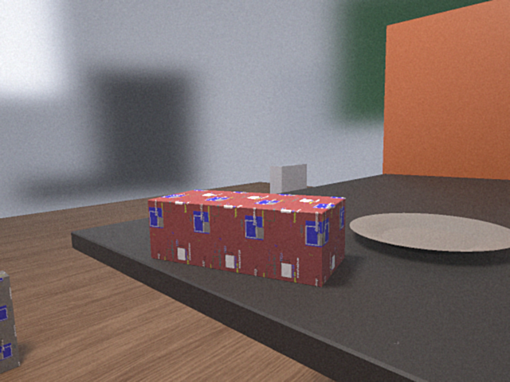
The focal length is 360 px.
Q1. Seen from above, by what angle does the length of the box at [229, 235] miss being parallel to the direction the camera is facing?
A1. 63°.

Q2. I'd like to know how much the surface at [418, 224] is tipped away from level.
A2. 17°.

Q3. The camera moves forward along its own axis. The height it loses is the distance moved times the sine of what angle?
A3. 8°.

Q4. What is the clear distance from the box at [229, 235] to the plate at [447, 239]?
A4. 4 centimetres.

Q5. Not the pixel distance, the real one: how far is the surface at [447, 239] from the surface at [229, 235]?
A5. 31 centimetres.

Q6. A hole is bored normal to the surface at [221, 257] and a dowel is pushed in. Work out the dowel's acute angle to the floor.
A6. 0°.

